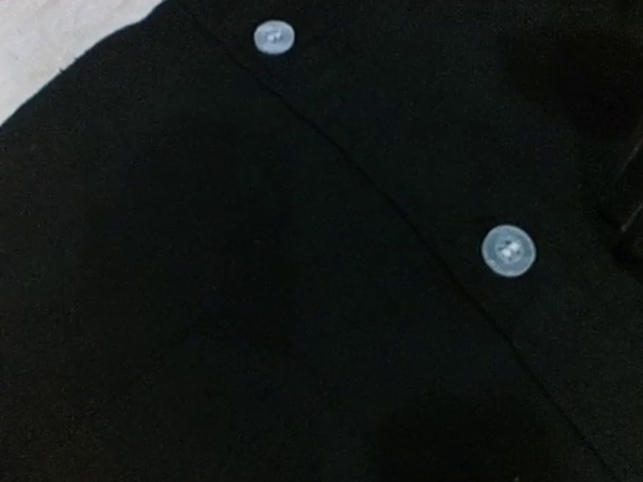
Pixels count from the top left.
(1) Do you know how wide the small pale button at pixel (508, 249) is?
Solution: 14 mm.
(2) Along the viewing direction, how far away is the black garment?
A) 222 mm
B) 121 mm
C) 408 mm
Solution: B)
